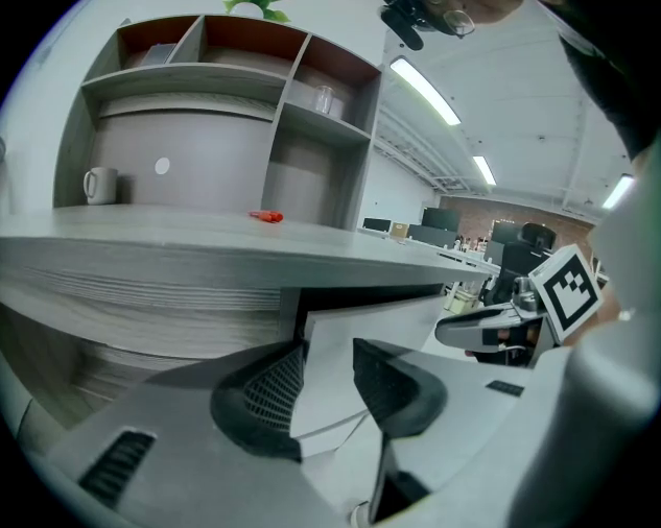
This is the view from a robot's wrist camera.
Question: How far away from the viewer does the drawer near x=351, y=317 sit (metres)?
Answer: around 0.105 metres

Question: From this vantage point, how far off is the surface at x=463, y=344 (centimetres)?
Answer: around 13.3 centimetres

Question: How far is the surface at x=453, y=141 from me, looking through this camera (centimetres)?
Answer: around 205.4 centimetres

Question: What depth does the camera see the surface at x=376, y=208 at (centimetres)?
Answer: around 363.6 centimetres

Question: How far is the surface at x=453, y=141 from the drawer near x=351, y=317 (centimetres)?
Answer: around 382.4 centimetres

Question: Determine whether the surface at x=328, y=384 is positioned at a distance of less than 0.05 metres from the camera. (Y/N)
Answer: N

